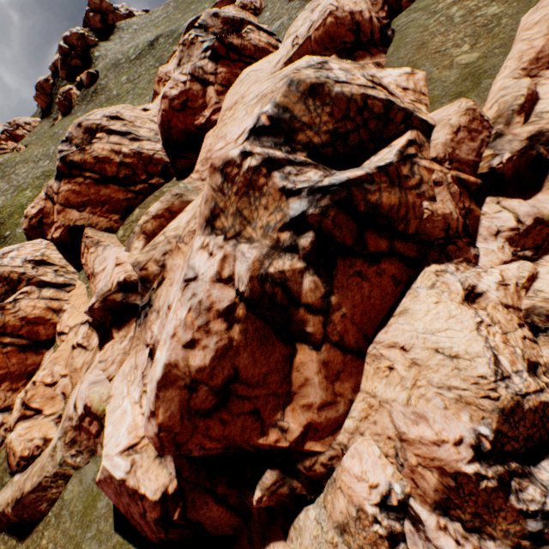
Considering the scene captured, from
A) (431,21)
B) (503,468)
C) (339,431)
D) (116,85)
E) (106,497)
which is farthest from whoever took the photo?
(116,85)

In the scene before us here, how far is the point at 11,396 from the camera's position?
1991 cm

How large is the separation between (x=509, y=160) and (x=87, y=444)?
2236 cm

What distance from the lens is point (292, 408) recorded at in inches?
324

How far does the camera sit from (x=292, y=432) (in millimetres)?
8125

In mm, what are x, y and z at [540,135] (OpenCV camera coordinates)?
(8763, -4558, 9031)

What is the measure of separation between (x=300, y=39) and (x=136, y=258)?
18.3 m

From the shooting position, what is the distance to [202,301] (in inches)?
332

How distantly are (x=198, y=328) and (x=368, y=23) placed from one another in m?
21.6

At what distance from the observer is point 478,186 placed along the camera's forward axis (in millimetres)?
9641

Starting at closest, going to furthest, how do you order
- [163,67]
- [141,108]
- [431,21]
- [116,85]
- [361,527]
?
[361,527] < [431,21] < [141,108] < [163,67] < [116,85]

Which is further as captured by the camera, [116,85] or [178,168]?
[116,85]

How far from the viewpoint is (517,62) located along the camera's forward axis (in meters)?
10.8

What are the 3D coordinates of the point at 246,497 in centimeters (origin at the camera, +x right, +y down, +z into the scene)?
(-88, 700, 863)

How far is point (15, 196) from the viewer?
143 feet

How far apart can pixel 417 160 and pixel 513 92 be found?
16.3ft

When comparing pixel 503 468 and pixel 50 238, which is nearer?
pixel 503 468

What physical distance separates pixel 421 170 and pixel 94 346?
20955mm

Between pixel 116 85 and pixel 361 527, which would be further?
pixel 116 85

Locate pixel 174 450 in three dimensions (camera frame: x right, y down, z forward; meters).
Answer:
(-3.01, 5.32, 8.28)

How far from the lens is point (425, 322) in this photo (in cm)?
716

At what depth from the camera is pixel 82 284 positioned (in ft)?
79.4

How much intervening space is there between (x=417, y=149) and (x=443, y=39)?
1250cm
